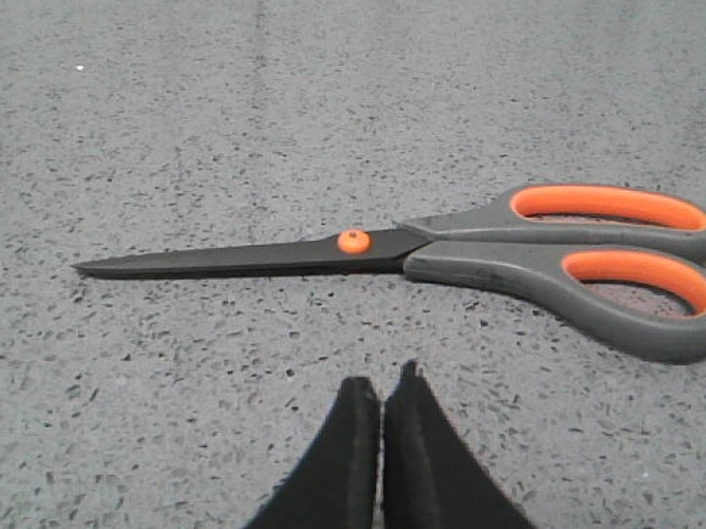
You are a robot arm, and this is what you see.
Question: Please tell me the depth of the surface at 55,35 as seen from the camera.
A) 35 centimetres B) 18 centimetres
Answer: A

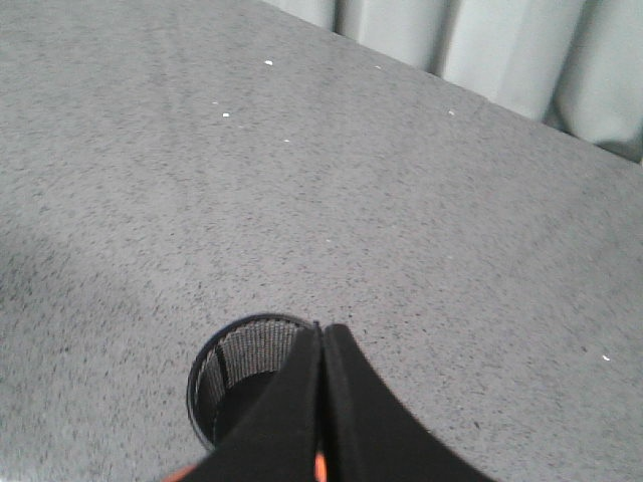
Question: Please tell me the depth of the bucket at 226,366 as seen from the camera.
A) 19 centimetres B) 52 centimetres C) 84 centimetres D) 32 centimetres
Answer: D

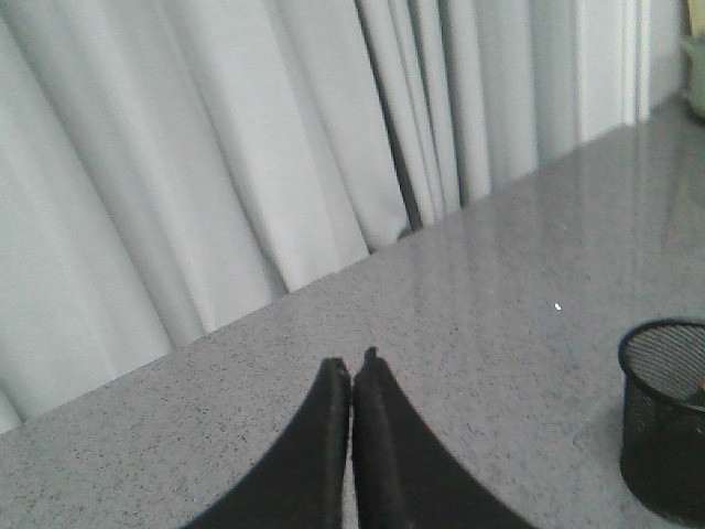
Question: Please tell me the depth of the surface at 394,419 as seen from the camera.
A) 4 centimetres B) 9 centimetres C) 2 centimetres D) 17 centimetres
Answer: B

